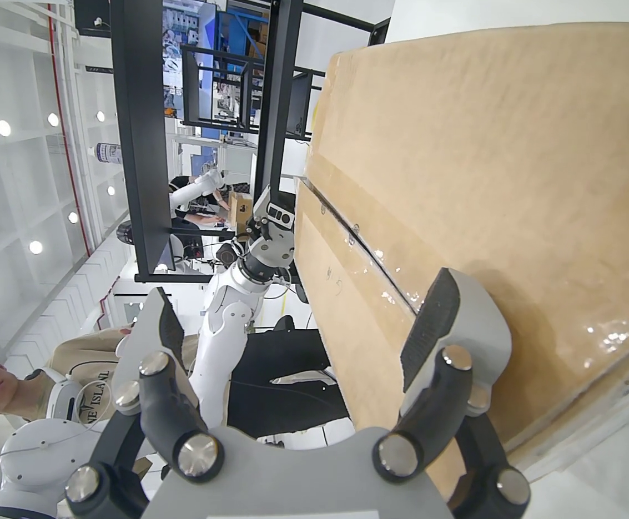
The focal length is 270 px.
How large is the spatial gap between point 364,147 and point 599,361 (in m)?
0.166

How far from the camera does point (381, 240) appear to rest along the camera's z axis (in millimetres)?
168

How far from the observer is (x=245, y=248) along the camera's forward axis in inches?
17.66

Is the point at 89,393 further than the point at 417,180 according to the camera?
Yes

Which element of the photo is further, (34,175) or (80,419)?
(34,175)

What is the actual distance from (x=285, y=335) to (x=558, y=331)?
87.8cm

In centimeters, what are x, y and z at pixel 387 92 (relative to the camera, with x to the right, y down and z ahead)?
(4.4, -10.1, 16.0)

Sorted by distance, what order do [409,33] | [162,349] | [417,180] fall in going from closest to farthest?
[162,349], [417,180], [409,33]

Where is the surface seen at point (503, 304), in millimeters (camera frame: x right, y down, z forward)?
(65, 16, 92)

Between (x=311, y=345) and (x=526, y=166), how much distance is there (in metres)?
0.873

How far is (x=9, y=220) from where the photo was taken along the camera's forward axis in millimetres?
3290

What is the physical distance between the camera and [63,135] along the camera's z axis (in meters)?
4.031

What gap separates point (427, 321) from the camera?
8.7cm

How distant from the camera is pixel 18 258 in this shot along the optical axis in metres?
3.434

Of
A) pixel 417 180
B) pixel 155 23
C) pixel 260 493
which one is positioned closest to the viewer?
pixel 260 493

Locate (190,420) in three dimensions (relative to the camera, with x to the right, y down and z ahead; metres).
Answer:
(-0.030, 0.039, 0.064)

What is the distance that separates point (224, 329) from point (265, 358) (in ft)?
1.327

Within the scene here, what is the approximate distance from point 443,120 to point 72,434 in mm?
614

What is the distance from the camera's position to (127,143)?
540mm

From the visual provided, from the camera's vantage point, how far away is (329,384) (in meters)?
0.902

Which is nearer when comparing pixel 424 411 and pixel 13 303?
pixel 424 411

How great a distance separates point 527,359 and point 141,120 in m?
0.757

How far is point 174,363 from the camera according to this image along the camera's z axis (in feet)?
0.253
